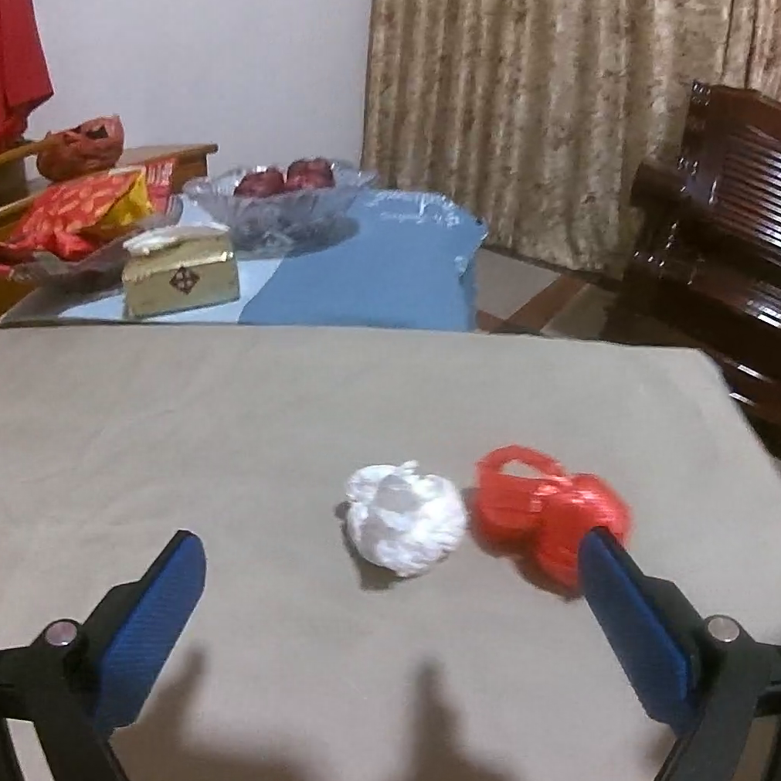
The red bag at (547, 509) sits 21.0 cm from the camera.
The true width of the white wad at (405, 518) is 6.2 cm.
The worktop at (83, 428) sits 29.5 cm from the camera.
